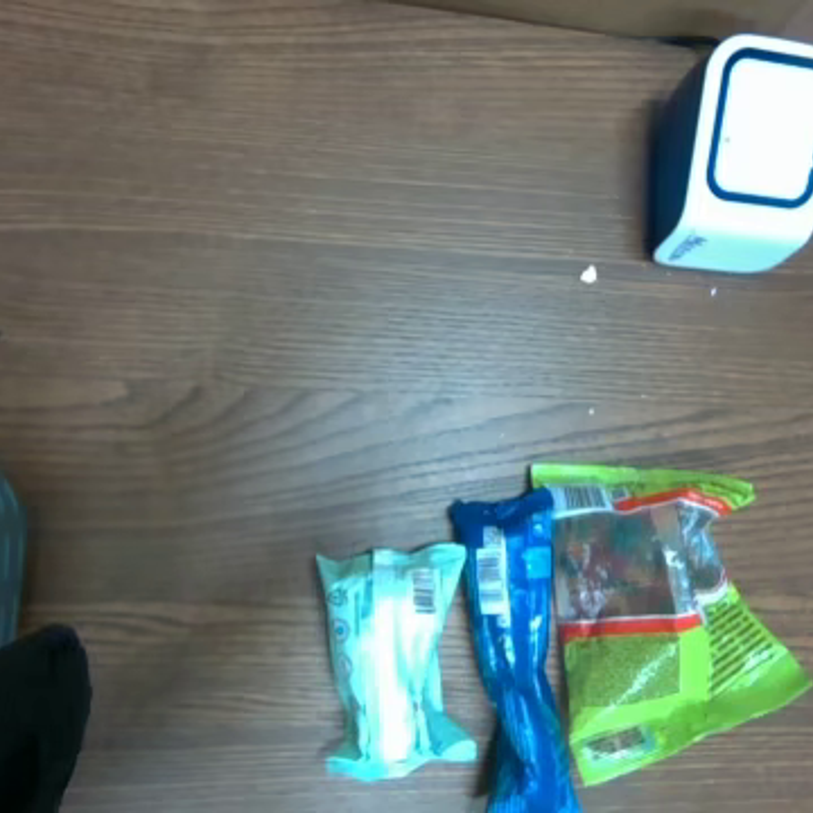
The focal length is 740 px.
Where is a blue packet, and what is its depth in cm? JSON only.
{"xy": [502, 529], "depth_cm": 42.3}
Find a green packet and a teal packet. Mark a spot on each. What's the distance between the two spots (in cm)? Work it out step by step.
Green packet: pixel (678, 667), depth ≈ 41.9 cm
Teal packet: pixel (387, 588), depth ≈ 39.7 cm
Difference across the image ≈ 17.2 cm
Depth difference = 41.9 − 39.7 = 2.2 cm
Distance = √(difference across the image² + depth difference²) = √(17.2² + 2.2²) = 17.3 cm
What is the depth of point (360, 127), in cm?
45.8
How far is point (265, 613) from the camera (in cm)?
41.8
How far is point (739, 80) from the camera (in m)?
0.417
